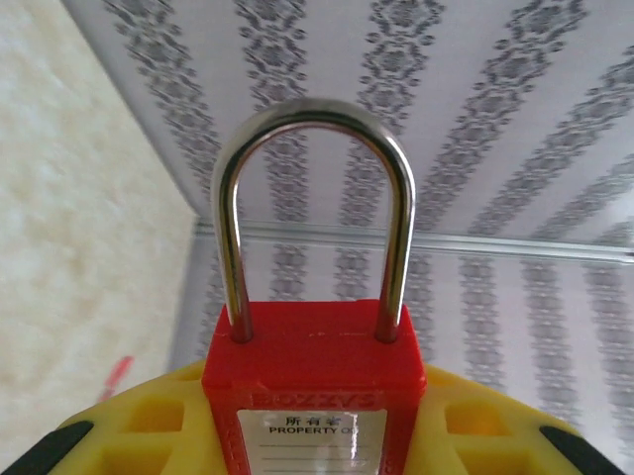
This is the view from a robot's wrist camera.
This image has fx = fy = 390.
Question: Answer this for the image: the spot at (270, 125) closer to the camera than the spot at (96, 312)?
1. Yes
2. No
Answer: 1

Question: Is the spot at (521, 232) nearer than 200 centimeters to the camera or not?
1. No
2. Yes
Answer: 2

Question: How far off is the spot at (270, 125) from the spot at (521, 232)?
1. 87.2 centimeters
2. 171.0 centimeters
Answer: 1

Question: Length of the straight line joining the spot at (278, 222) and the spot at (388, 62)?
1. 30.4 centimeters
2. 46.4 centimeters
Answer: 2

